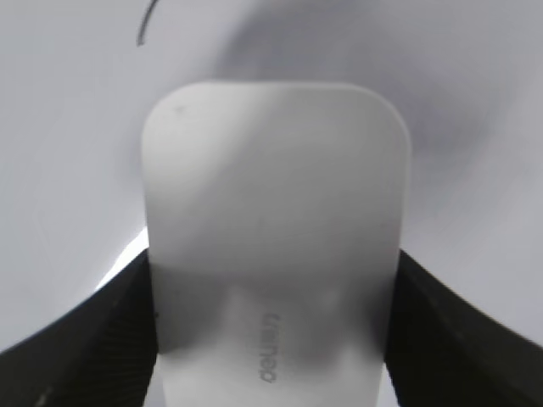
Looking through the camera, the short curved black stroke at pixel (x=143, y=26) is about 17.3 centimetres away.
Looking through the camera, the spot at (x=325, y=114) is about 9.1 centimetres away.
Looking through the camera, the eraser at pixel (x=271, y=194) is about 9.4 centimetres away.
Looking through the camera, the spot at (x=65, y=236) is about 19.1 centimetres away.
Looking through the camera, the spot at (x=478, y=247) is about 20.1 centimetres away.
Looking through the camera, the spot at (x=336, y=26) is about 17.5 centimetres away.
